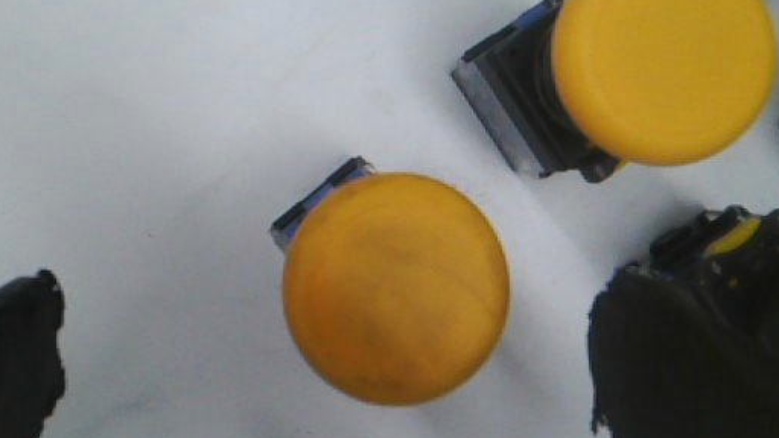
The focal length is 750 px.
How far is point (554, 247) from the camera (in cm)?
20.2
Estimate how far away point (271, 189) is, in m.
0.20
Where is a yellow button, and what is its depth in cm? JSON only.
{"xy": [396, 282], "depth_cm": 12.3}
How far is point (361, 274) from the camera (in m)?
0.12
